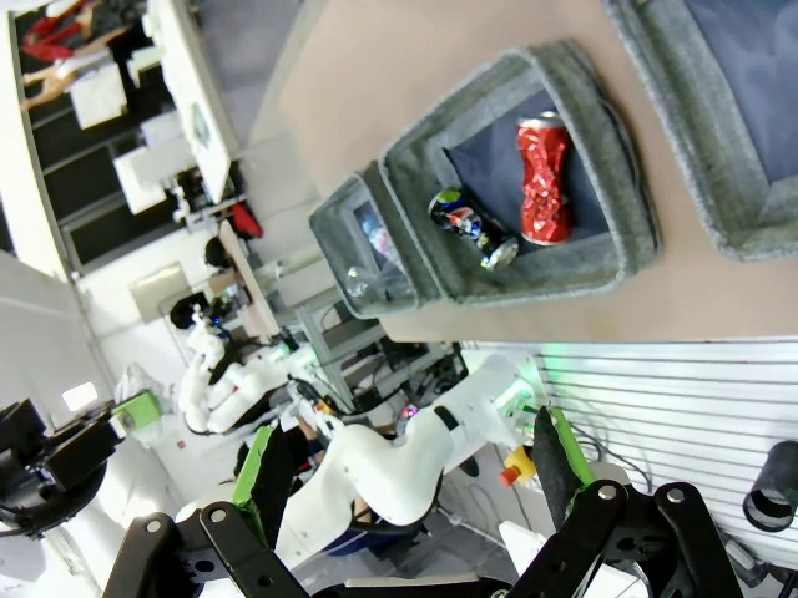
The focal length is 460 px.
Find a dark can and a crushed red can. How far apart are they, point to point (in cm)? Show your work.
Dark can: at (455, 212), depth ~ 53.6 cm
Crushed red can: at (546, 223), depth ~ 42.5 cm
Gap across the image ~ 8.3 cm
Depth gap = 53.6 - 42.5 = 11.1 cm
Distance = sqrt(gap across the image**2 + depth gap**2) = sqrt(8.3**2 + 11.1**2) = 13.9 cm
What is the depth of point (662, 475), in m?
0.658
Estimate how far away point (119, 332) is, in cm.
499.4
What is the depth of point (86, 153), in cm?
504.3
